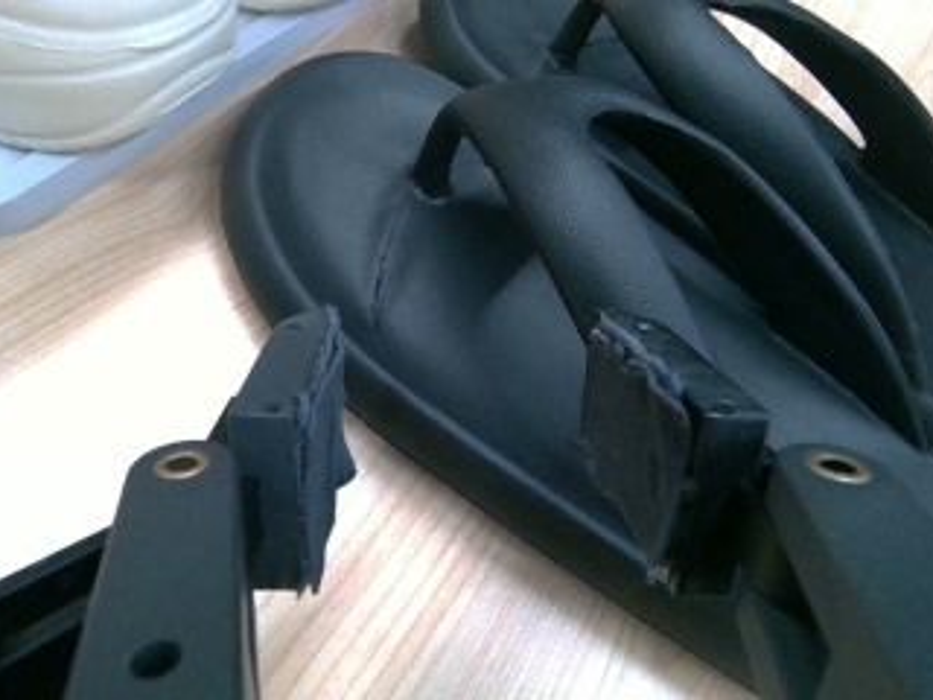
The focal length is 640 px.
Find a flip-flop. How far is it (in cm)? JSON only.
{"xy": [473, 266], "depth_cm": 18.6}
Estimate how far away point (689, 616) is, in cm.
15.0
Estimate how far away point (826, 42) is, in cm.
22.5
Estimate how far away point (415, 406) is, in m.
0.156
